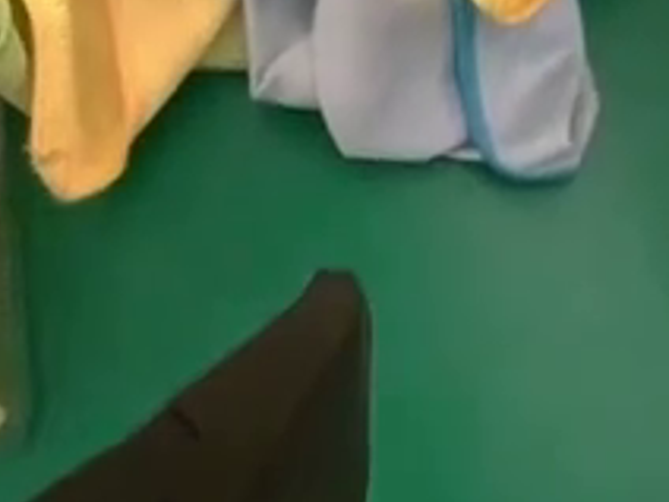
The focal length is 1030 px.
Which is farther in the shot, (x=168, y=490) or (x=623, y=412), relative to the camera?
(x=623, y=412)

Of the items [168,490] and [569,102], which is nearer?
[168,490]

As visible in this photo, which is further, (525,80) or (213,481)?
(525,80)

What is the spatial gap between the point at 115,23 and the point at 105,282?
3.39 inches

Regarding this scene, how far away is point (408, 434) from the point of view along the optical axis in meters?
0.339

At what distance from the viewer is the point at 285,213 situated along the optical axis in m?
0.354

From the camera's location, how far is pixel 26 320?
35.5 centimetres

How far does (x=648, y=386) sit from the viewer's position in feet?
1.098

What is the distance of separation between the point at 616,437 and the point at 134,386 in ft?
0.518

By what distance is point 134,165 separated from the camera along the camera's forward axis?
360 mm

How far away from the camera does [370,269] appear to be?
0.348 metres

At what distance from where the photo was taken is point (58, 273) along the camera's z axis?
1.170 feet

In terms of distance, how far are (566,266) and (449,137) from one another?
0.059m

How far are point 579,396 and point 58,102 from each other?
0.187 m

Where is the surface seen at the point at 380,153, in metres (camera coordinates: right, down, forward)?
(0.016, -0.033, 0.341)

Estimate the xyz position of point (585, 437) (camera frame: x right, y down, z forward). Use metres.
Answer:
(0.082, 0.060, 0.334)

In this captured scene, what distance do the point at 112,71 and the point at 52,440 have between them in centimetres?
12.1

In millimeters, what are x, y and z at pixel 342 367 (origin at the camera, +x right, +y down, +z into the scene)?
(1, 10, 88)

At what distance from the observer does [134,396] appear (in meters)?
0.348

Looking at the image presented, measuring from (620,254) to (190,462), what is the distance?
293mm

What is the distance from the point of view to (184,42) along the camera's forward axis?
338 mm
